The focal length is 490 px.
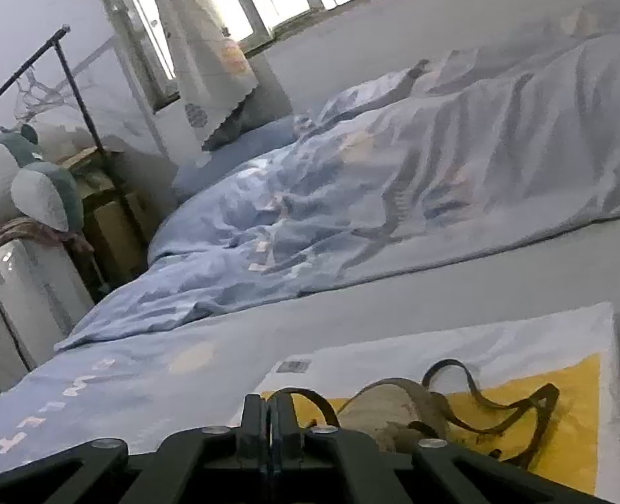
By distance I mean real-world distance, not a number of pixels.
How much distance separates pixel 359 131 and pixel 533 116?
1.214 feet

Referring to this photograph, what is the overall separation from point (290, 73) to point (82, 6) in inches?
36.84

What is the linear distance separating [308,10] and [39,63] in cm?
106.9

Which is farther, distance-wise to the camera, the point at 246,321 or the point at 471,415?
the point at 246,321

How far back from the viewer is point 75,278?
1483 mm

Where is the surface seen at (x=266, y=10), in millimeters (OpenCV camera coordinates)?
(-130, -811, 1540)

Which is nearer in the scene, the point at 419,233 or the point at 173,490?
the point at 173,490

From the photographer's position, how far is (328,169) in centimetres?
103.9

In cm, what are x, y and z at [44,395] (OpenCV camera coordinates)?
(-48.8, 26.2, 80.7)

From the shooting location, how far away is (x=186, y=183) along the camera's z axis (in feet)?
5.304

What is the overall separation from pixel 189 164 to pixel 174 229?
0.369m

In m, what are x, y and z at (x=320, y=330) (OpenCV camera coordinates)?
(0.014, 0.099, 0.631)

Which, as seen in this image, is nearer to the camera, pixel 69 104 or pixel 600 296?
pixel 600 296

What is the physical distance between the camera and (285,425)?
0.100 m

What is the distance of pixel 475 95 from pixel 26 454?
0.993m

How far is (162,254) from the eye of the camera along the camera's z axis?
1.364 m

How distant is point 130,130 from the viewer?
180.1 cm

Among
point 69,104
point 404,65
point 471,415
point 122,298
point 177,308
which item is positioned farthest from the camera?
point 69,104

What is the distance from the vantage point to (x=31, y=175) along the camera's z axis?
1343 millimetres

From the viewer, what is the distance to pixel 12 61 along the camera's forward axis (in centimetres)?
188.0

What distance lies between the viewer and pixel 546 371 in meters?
0.350

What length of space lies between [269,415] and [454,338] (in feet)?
1.200

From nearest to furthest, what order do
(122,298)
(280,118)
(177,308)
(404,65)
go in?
(177,308), (122,298), (404,65), (280,118)
